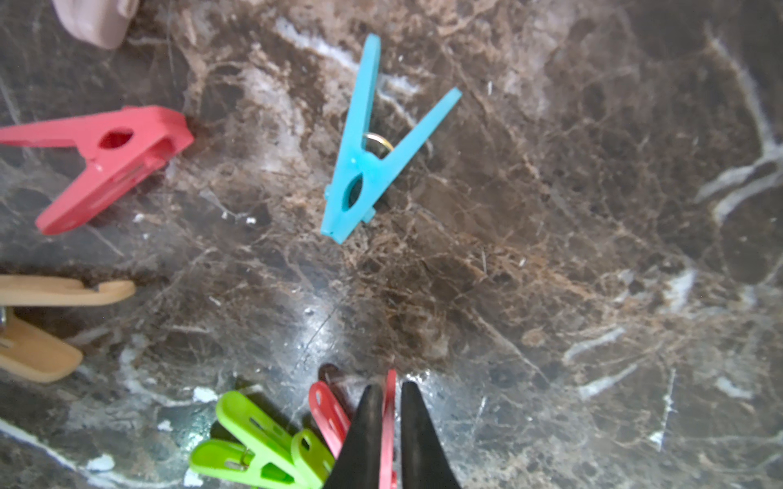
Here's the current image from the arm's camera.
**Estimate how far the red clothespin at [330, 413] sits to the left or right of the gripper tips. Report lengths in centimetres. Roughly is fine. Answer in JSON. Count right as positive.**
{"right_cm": -2}

